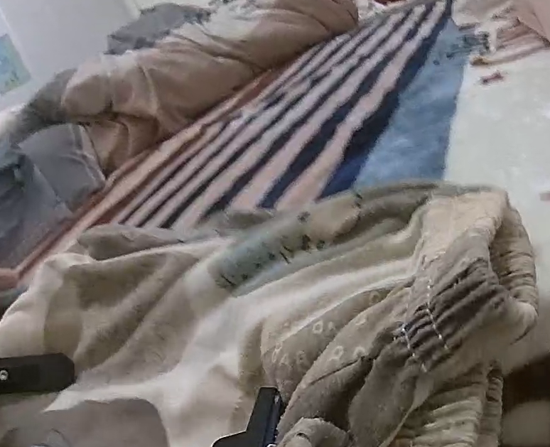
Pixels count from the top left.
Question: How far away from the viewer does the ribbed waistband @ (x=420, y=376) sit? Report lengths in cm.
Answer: Around 7.6 centimetres.

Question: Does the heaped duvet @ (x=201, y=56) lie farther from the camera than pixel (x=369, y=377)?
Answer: Yes.

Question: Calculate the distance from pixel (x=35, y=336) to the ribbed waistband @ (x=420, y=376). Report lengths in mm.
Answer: Roughly 205 millimetres.

